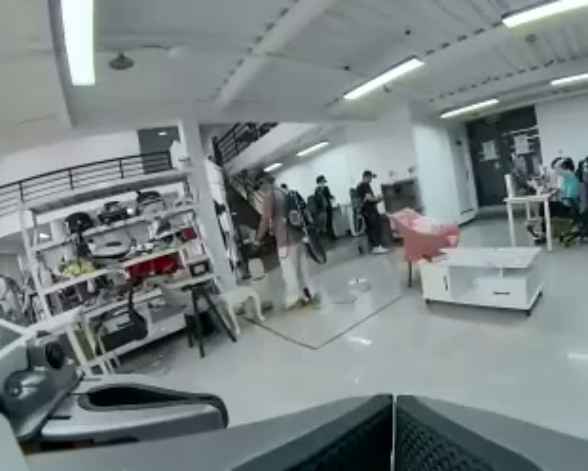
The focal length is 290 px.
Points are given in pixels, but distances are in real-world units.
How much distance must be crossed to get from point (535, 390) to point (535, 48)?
4.535 meters

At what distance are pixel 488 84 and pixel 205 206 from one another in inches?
203.64

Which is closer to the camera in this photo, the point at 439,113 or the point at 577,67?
the point at 577,67

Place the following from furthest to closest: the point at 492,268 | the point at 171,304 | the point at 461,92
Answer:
the point at 461,92
the point at 171,304
the point at 492,268

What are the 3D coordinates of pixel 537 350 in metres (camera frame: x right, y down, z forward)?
(1.406, 0.697, 1.198)

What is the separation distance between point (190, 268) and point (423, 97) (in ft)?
16.512

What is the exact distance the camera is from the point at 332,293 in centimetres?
353.5

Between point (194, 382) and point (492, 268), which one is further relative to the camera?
point (194, 382)

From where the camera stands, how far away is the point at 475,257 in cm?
203.4

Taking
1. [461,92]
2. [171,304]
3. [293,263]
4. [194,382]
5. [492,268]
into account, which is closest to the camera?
[492,268]

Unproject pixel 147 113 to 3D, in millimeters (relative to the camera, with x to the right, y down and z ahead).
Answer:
(-1995, -1576, 3752)

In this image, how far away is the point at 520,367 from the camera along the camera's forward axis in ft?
3.744

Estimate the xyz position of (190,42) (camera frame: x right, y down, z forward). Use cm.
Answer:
(-112.4, -186.2, 269.0)

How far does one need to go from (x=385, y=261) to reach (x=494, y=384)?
333.9cm

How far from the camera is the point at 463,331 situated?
1.741 meters

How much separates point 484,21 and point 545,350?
11.351ft

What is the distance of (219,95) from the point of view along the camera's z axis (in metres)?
3.920

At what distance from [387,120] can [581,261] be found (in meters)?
4.267

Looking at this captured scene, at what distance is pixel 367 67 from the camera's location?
365.4cm

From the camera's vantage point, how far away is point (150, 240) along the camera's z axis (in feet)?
11.508

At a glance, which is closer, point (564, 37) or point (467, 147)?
point (564, 37)

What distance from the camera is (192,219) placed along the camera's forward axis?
13.290ft

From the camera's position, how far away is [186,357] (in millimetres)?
2809
